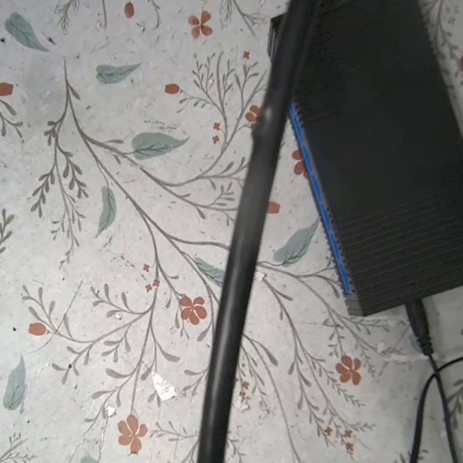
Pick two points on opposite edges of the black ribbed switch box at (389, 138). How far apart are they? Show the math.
True span ≈ 6.9 cm
Edges: (306, 166), (455, 117)
Apparent span = sqrt((455 - 306)^2 + (166 - 117)^2) = 157 px
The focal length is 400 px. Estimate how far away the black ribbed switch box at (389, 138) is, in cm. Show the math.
Depth = focal length * true span / apparent span = 400 * 6.9 / 157 = 17.6 cm
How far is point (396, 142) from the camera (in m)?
0.18
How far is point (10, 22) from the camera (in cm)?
23.5
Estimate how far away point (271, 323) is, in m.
0.22
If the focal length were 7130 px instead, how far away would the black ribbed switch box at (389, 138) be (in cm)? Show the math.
Depth = focal length * true span / apparent span = 7130 * 6.9 / 157 = 313.4 cm
